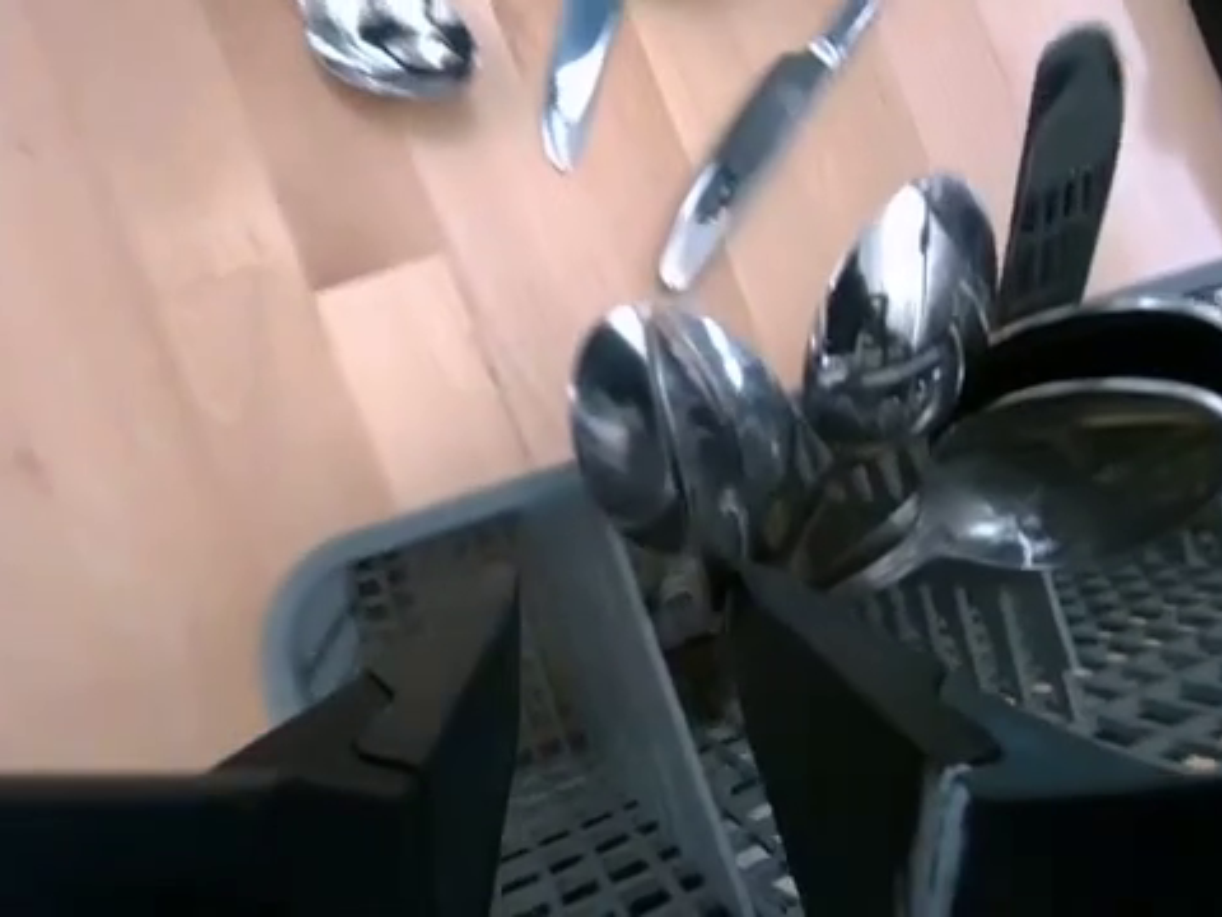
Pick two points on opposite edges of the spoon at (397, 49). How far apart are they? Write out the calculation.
Actual span ≈ 5.2 cm
Edge pixels: (314, 49), (474, 49)
Span in pixels = 474 - 314 = 160 px
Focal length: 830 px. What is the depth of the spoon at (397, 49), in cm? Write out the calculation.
Distance = focal length * actual span / span in pixels = 830 * 5.2 / 160 = 27.0 cm
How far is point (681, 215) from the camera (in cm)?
29.2
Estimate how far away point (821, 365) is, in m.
0.150
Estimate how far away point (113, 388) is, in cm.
25.4
